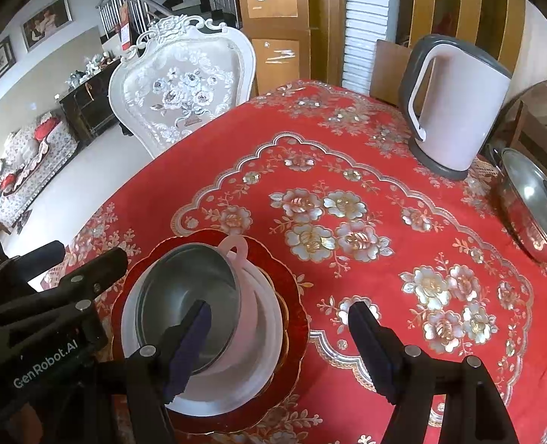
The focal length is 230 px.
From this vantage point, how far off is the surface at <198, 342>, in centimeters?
Maybe 9.2 cm.

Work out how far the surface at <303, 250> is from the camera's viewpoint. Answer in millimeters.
Depth: 277 mm.

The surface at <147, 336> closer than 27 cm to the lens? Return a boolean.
true

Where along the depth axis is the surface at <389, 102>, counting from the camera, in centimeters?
Around 79.1 cm.

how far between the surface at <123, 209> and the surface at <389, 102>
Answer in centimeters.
They're about 98.6 cm apart.

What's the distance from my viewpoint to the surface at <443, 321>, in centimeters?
Estimated at 20.4 cm.

